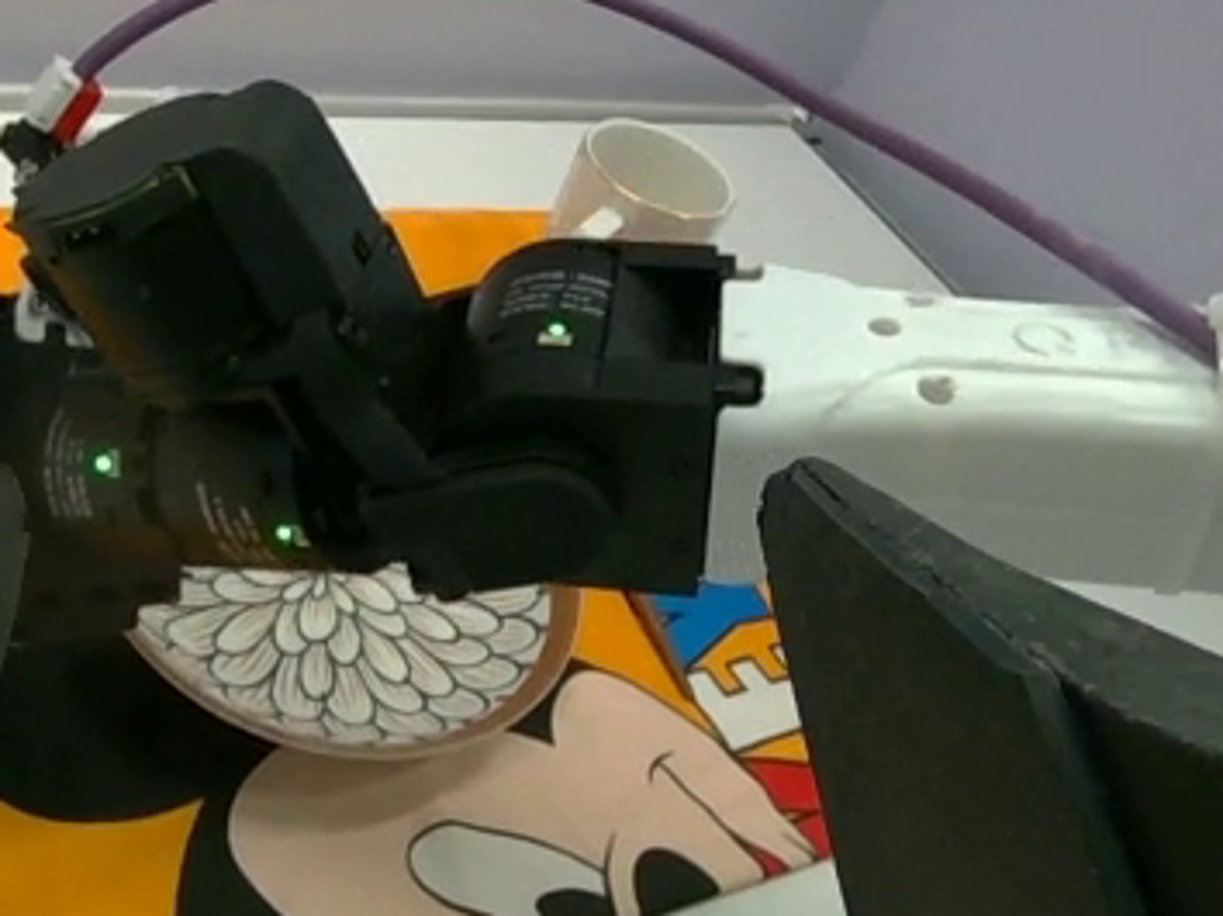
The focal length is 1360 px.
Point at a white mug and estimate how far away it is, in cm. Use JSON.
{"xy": [637, 181], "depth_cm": 71.5}
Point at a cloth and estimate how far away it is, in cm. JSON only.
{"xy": [278, 896], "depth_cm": 45.2}
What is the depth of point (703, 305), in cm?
32.5
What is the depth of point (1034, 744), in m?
0.084
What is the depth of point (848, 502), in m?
0.127
